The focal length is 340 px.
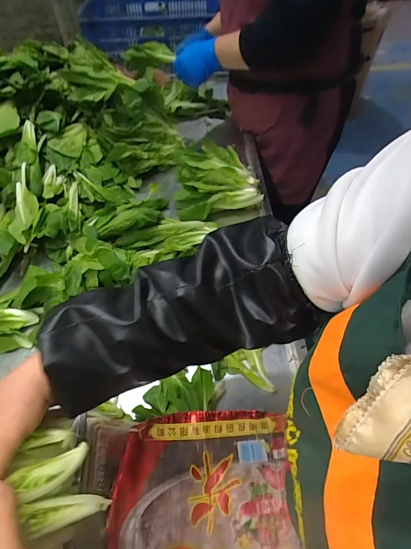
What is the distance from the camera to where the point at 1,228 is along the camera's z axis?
25.72 inches

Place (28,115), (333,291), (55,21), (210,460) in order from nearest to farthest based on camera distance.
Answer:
(333,291)
(210,460)
(28,115)
(55,21)

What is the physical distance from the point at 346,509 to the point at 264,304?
0.153 meters

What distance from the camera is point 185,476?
17.44 inches

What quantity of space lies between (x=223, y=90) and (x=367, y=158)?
5.455 feet

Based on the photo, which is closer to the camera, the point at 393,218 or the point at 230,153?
the point at 393,218

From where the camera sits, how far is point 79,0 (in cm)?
207.3

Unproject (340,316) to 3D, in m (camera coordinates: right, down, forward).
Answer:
(0.105, 0.032, 0.266)

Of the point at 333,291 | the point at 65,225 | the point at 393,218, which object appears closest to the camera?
the point at 393,218

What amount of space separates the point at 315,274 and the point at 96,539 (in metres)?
0.357

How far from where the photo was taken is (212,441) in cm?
47.5

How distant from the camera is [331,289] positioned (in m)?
0.276

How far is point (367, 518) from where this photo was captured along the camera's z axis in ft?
0.654

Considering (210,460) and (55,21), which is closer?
(210,460)

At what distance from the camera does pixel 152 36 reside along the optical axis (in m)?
1.375

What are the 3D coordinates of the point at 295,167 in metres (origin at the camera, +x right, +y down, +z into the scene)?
(0.261, -0.309, 0.992)

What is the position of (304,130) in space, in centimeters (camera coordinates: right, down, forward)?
(26.3, -38.2, 90.6)

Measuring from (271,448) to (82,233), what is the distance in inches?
19.78

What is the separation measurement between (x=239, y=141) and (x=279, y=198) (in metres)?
0.204

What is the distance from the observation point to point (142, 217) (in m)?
0.657

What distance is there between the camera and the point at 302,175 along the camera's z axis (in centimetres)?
102.0

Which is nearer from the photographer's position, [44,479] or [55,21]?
[44,479]

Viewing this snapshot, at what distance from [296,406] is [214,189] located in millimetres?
544
